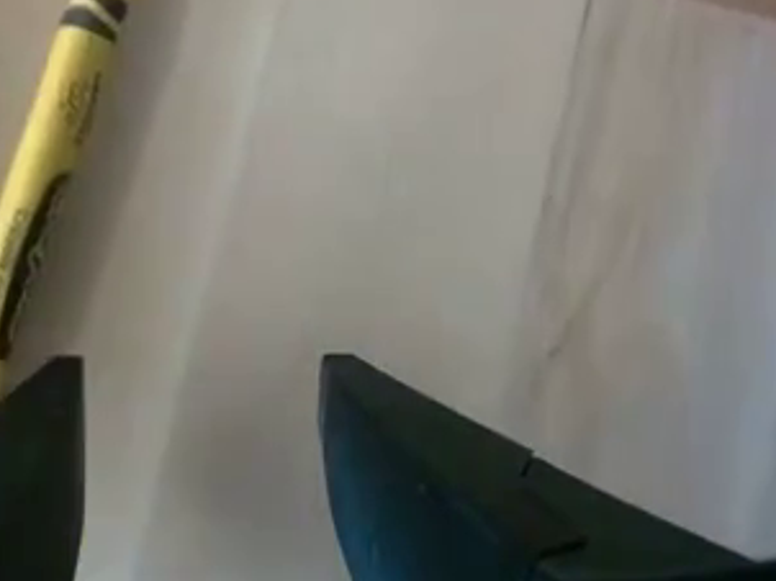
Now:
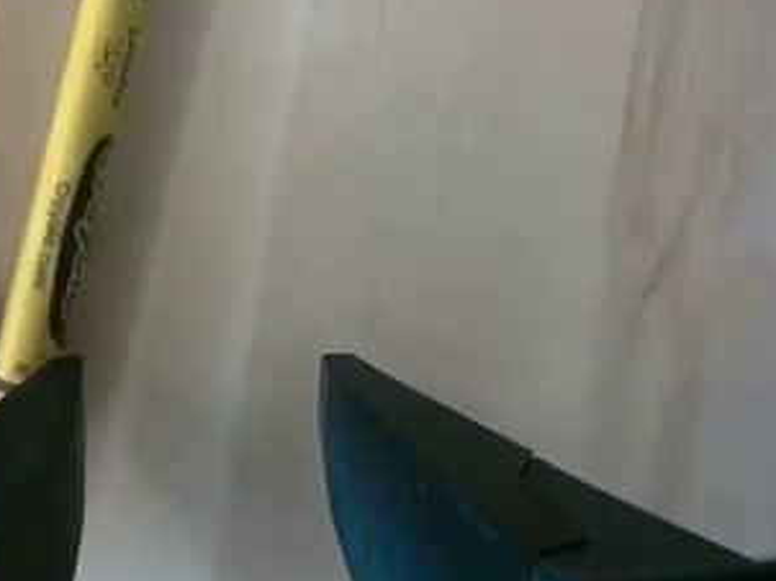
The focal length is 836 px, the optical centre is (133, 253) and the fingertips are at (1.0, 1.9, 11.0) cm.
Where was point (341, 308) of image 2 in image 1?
[275, 340]
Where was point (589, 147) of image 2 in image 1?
[510, 216]
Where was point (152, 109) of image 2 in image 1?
[111, 148]
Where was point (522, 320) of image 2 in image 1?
[439, 366]
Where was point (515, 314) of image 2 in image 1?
[433, 360]
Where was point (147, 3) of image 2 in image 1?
[114, 51]
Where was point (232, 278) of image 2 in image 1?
[173, 309]
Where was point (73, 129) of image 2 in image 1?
[35, 162]
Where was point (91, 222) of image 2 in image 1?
[44, 249]
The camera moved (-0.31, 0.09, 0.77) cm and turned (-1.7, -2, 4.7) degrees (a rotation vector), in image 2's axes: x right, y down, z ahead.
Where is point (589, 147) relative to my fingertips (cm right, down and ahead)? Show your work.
Match in image 1: (510, 216)
Lens distortion: small
With the camera's turn undone = (510, 216) rotated by (1.7, 2, -4.7) degrees = (541, 158)
Shift in x = 541 − 589 = -48 px
Pixels from centre = 541 − 133 = 408 px
Depth = (focal length × move right − pixels from centre × move ahead) / shift = (836 × (-0.31) − 408 × 0.77) / (-48) = (-259.16 − 314.16) / (-48) = -573.32 / (-48) = 11.9 cm
Right of the camera = (x − centre x) × depth / focal length = (589 − 133) × 11.9 / 836 = 6.5 cm
Down from the camera = (y − centre y) × depth / focal length = (147 − 253) × 11.9 / 836 = -1.5 cm
Offset = (right, down, depth) − fingertips = (6.5, -1.5, 11.9) − (1.0, 1.9, 11.0) = (5.5, -3.4, 0.9) cm
Would the fingertips close on that exact spot? no
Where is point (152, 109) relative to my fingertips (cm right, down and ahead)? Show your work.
Match in image 1: (111, 148)
Lens distortion: small
With the camera's turn undone = (111, 148) rotated by (1.7, 2, -4.7) degrees = (131, 124)
Shift in x = 131 − 152 = -21 px
Pixels from centre = 131 − 133 = -2 px
Depth = (focal length × move right − pixels from centre × move ahead) / shift = (836 × (-0.31) − (-2) × 0.77) / (-21) = (-259.16 − (-1.54)) / (-21) = -257.62 / (-21) = 12.3 cm
Right of the camera = (x − centre x) × depth / focal length = (152 − 133) × 12.3 / 836 = 0.3 cm
Down from the camera = (y − centre y) × depth / focal length = (109 − 253) × 12.3 / 836 = -2.1 cm
Offset = (right, down, depth) − fingertips = (0.3, -2.1, 12.3) − (1.0, 1.9, 11.0) = (-0.7, -4.0, 1.3) cm
Would the fingertips close on that exact spot? no
